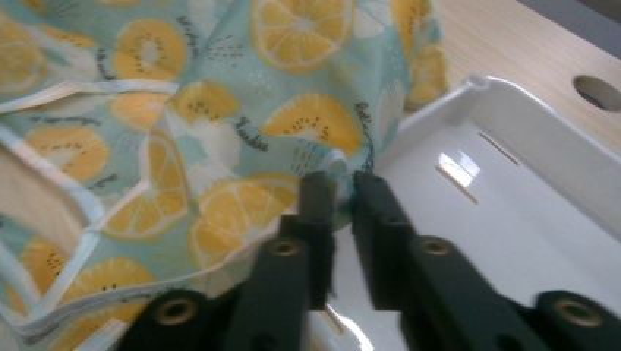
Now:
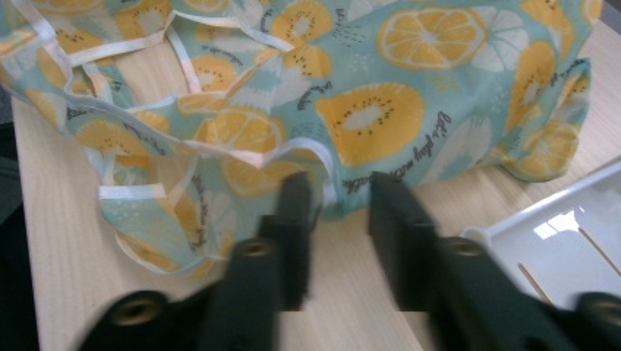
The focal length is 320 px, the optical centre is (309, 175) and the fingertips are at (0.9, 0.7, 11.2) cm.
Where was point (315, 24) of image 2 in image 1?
[163, 44]
